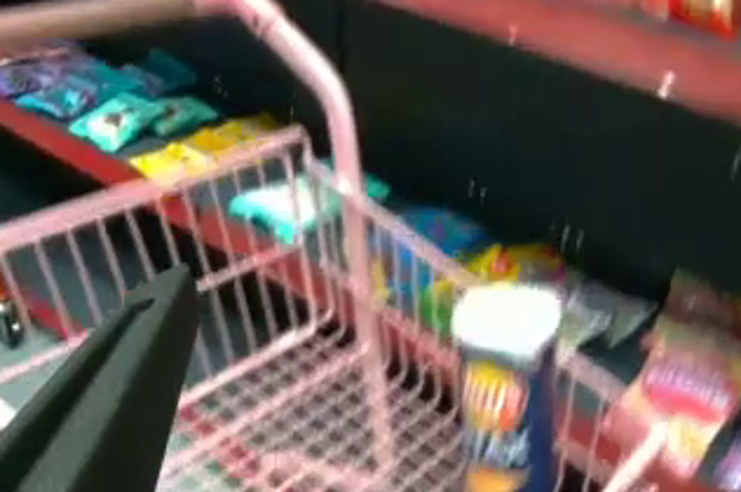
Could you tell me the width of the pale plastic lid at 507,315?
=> approximately 66 mm
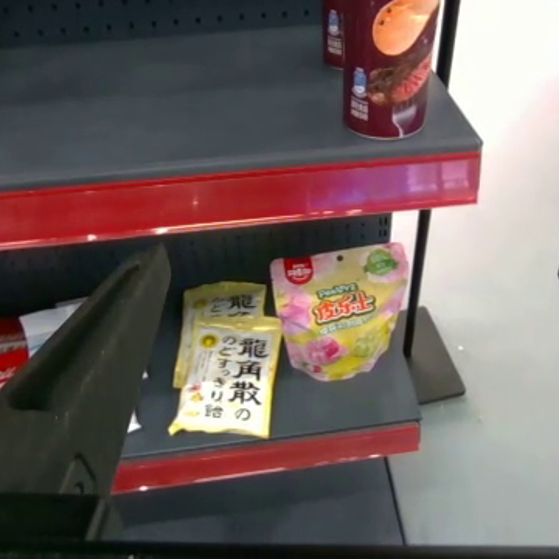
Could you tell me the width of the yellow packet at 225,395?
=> approximately 121 mm
